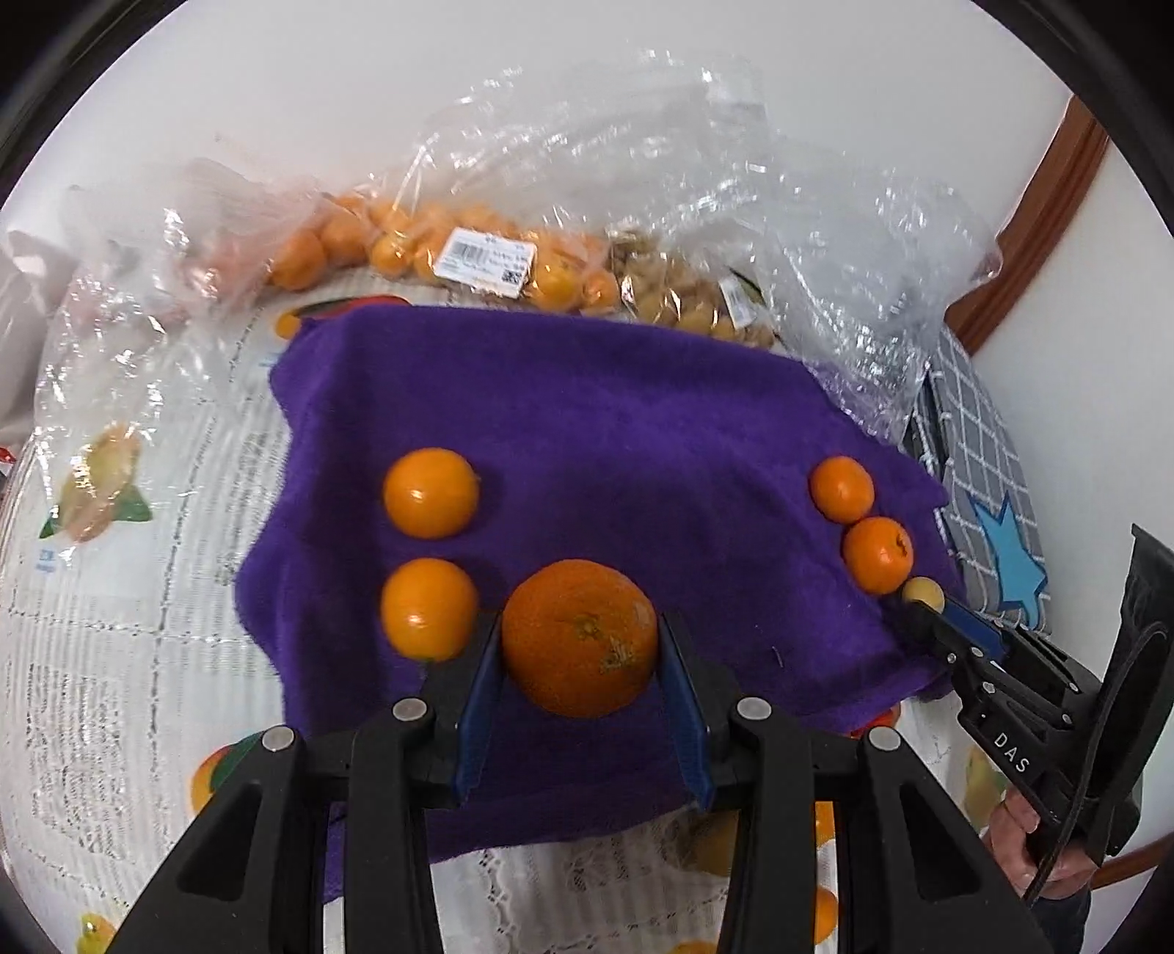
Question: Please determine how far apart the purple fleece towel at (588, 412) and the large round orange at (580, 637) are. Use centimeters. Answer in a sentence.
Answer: Measured in 3D, the distance from the purple fleece towel to the large round orange is 14.7 centimetres.

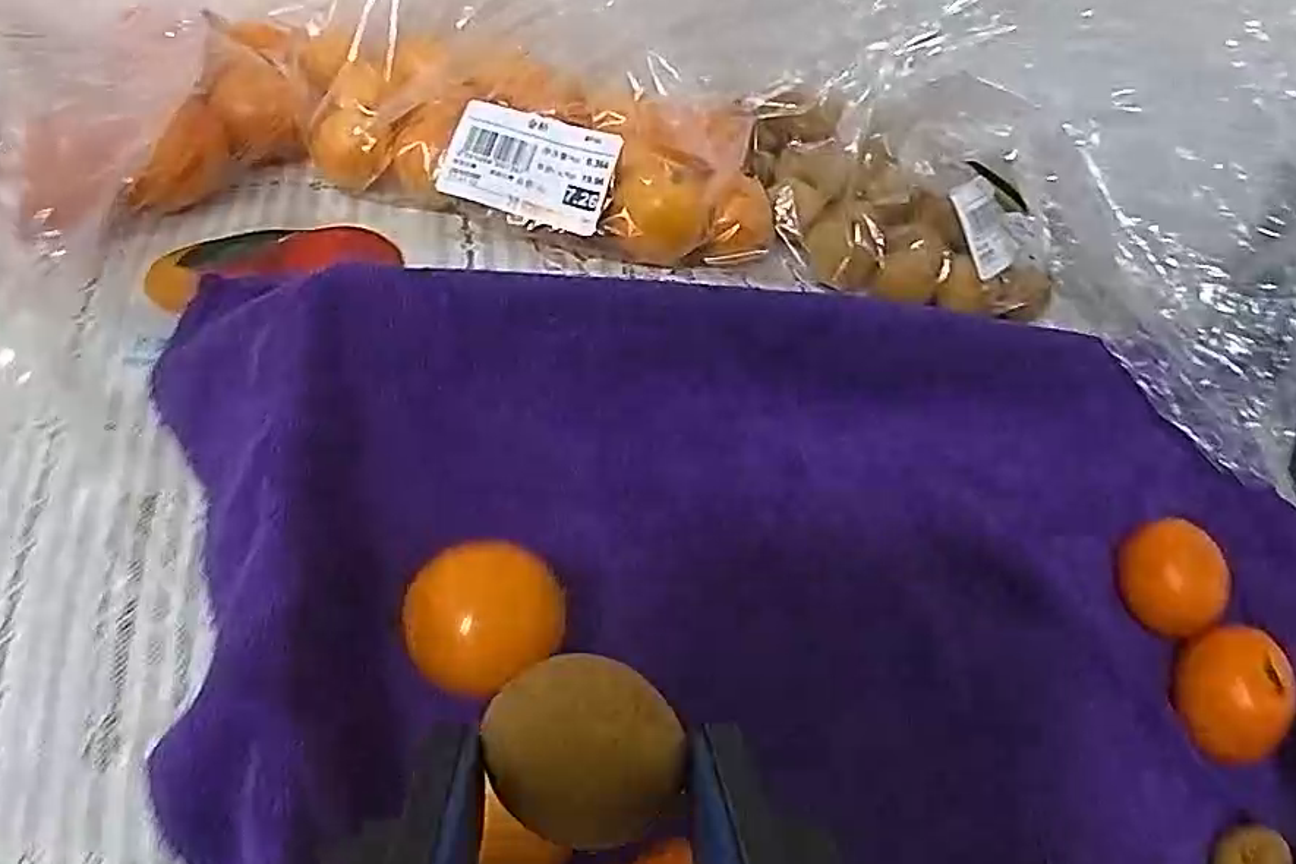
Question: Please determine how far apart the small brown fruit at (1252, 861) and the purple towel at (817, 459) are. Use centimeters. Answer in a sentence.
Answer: Measured in 3D, the distance from the small brown fruit at (1252, 861) to the purple towel is 18.0 centimetres.

